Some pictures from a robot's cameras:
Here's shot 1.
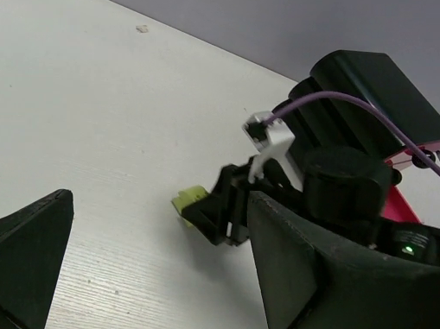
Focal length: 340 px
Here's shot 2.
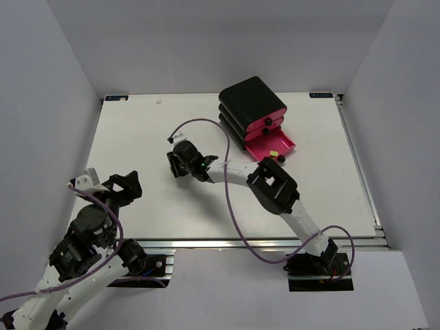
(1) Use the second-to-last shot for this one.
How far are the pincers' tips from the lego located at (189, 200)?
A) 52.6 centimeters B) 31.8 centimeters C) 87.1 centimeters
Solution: B)
